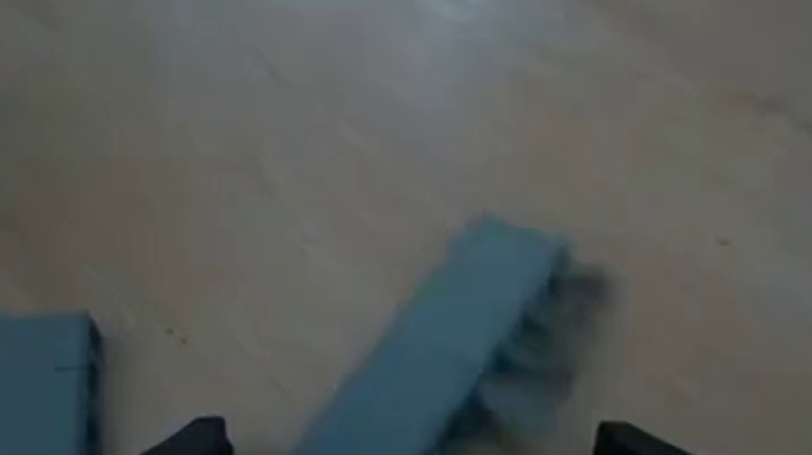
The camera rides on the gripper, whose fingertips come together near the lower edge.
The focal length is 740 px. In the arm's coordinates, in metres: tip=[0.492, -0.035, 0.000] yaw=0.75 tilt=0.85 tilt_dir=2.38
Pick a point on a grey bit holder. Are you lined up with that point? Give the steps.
Grey bit holder: pixel (465, 365)
Where the gripper would land if lowered straight down: (413, 438)
Offset right in the picture ≈ 0.009 m
Offset up in the picture ≈ 0.012 m
Picture right, in the arm's axes = (cos(yaw), sin(yaw)) = (cos(0.75), sin(0.75)) = (0.732, 0.682)
Picture up, in the arm's axes = (-sin(yaw), cos(yaw)) = (-0.682, 0.732)
Move = offset right × picture right + offset up × picture up = 0.009 × (0.732, 0.682) + 0.012 × (-0.682, 0.732) = (-0.002, 0.015) m
New position = tip + move = (0.492, -0.035) + (-0.002, 0.015) = (0.490, -0.020) m
Length of the move = √((-0.002)² + 0.015²) = 0.015 m
Lined up (within 0.02 m)? 0.015 < 0.02, so yes
